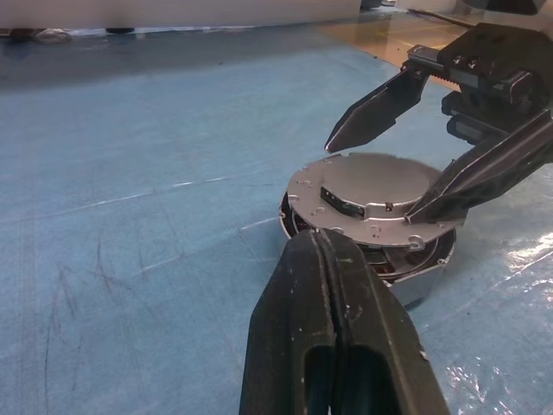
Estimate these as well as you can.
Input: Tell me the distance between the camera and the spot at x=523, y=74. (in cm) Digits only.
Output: 15.1
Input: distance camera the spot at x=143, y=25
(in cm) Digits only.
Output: 58.1
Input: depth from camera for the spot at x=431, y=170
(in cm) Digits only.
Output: 18.8
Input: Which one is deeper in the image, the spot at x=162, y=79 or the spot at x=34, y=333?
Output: spot at x=162, y=79
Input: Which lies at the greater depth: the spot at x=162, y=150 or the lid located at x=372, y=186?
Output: spot at x=162, y=150
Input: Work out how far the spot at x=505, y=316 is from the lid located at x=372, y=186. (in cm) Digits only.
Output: 10.0
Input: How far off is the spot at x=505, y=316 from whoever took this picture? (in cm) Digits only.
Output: 18.0
